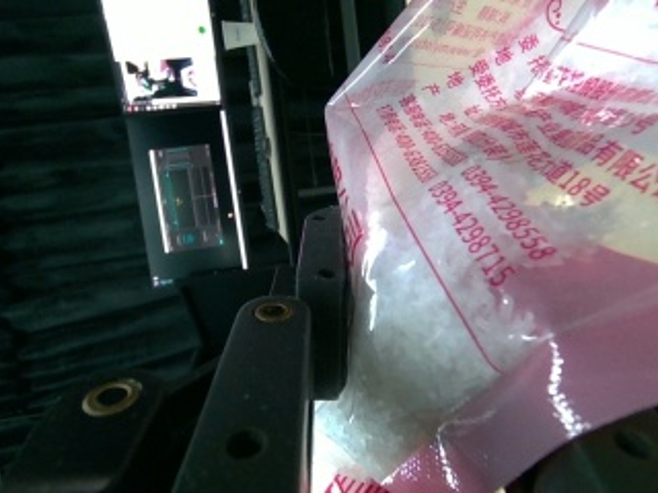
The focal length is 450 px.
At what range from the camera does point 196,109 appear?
1682 mm

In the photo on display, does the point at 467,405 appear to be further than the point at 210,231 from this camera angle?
No

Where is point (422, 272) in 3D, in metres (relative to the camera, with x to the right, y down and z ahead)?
(0.017, 0.005, 0.081)

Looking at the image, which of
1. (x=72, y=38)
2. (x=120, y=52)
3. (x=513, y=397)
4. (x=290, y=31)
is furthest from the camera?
(x=72, y=38)

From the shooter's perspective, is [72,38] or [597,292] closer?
[597,292]

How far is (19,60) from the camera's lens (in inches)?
75.00

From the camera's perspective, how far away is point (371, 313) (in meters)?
0.09

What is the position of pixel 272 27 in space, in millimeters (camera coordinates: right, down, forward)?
(-127, -494, 1010)

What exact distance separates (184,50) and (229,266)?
0.81 metres

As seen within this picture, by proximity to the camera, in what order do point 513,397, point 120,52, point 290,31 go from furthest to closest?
1. point 120,52
2. point 290,31
3. point 513,397

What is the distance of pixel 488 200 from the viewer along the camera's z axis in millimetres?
80

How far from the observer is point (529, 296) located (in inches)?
2.64

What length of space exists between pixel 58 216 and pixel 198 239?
0.73 meters

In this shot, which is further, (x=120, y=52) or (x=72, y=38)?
(x=72, y=38)

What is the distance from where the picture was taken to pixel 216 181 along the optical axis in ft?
5.63

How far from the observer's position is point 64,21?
1.90m

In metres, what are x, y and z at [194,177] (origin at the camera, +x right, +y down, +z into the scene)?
(-0.506, -0.260, 1.706)

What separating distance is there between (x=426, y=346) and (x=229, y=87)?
5.946ft

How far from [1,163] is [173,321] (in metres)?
0.98

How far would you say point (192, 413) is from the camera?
70 millimetres

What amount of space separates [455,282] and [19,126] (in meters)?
2.34

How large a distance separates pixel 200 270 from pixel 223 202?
0.28 m

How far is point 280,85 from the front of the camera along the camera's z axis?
1330 mm
